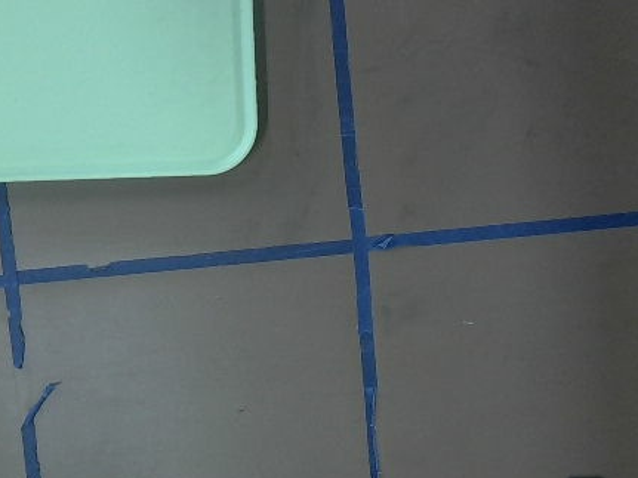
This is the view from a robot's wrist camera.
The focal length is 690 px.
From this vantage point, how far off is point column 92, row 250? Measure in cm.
47.7 centimetres.
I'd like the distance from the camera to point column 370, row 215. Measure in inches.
19.1 inches.
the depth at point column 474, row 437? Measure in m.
0.498 metres.
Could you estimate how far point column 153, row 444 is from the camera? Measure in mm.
489 millimetres.
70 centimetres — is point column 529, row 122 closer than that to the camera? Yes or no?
Yes.
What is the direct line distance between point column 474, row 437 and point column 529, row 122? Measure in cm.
22.8 centimetres.
